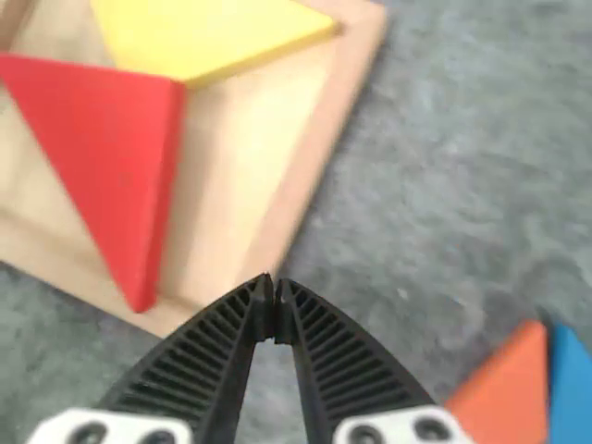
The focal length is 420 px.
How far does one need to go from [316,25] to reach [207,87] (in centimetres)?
4.0

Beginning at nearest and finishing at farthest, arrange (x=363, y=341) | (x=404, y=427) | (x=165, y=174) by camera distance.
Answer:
(x=404, y=427) < (x=363, y=341) < (x=165, y=174)

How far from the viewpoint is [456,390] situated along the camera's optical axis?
0.14m

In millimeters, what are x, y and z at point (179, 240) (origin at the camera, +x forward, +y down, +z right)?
(137, 6, -41)

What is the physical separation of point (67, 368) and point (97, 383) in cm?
1.1

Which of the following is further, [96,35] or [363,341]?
[96,35]

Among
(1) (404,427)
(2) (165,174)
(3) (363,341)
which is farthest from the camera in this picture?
(2) (165,174)

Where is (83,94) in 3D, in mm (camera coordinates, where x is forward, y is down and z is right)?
(123, -38, -65)

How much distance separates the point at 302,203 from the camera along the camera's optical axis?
5.06 inches

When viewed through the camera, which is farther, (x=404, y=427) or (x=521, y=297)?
(x=521, y=297)

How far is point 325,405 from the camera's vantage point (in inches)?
3.18

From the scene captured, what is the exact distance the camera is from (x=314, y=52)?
134mm

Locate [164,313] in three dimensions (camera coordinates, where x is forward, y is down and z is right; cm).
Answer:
(13.3, 2.9, -4.5)

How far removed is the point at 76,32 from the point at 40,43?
0.043 ft

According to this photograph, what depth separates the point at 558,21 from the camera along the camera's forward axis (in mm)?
135

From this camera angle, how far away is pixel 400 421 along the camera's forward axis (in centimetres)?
7.2

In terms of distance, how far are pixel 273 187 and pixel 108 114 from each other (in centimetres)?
5.3

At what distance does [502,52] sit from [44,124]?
0.477 ft

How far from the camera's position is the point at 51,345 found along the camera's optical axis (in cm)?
14.1

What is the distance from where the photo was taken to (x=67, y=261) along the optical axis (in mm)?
132

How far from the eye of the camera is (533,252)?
0.14 m

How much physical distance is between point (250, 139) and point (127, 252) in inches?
2.03

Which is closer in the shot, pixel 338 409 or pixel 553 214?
pixel 338 409
